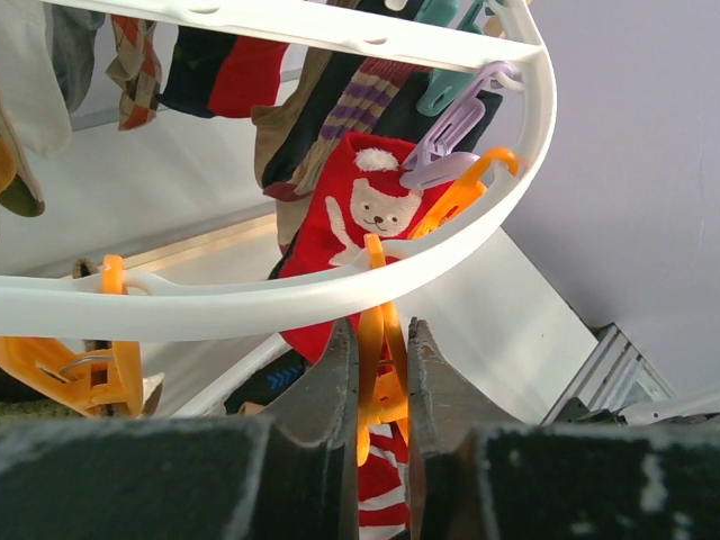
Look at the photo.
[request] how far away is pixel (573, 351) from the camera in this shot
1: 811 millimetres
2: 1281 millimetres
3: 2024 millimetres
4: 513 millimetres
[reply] 1
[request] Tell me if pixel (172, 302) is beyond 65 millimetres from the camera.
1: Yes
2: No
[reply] 1
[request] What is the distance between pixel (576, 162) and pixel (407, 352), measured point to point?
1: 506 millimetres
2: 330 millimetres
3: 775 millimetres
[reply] 3
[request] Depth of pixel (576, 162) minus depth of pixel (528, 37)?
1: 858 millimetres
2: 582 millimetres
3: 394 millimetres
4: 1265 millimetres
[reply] 2
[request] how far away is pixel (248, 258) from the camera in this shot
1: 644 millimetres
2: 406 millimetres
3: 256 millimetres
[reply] 1
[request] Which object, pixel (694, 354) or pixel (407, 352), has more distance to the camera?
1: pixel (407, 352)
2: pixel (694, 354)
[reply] 2
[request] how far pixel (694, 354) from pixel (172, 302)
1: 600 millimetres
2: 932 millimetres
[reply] 2
